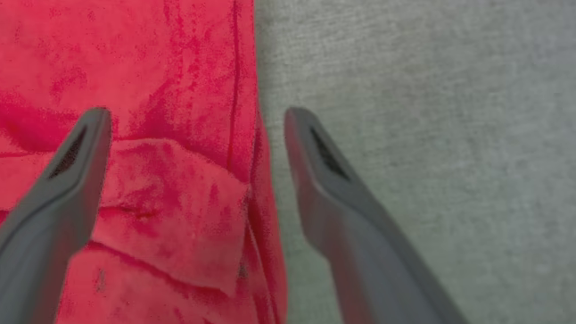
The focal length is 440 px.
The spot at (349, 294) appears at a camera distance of 3.1 inches.
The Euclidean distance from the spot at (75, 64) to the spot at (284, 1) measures 2.8 inches.
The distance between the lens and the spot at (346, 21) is 5.5 inches.
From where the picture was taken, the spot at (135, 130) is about 5.1 inches away.
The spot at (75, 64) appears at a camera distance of 5.1 inches.
